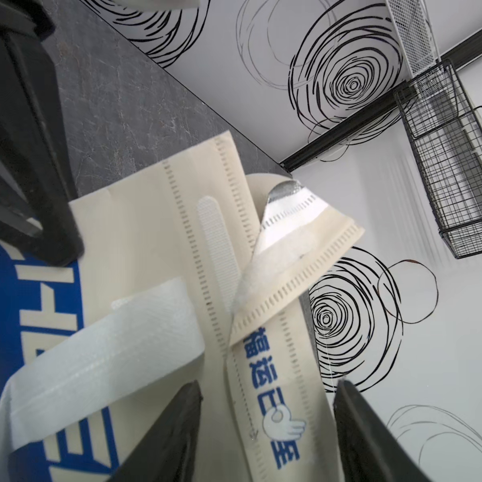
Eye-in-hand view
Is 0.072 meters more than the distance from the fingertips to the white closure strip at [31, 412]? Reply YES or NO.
NO
